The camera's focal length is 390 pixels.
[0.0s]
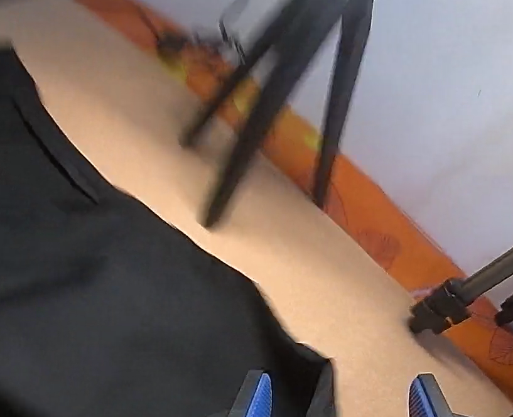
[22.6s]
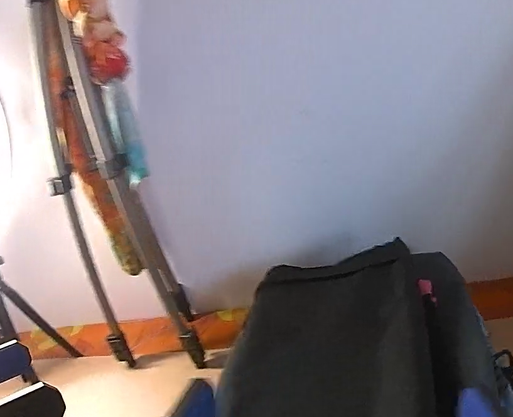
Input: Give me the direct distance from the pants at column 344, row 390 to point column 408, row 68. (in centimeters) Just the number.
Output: 31.8
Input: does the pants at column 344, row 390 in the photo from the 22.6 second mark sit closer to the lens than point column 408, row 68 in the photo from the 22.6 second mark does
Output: yes
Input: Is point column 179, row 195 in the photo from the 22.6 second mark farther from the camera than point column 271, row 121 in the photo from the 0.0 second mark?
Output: yes
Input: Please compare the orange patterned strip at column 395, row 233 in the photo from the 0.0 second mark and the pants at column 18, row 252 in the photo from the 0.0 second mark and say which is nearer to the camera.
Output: pants
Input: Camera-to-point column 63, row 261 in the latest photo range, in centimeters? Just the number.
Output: 54.8
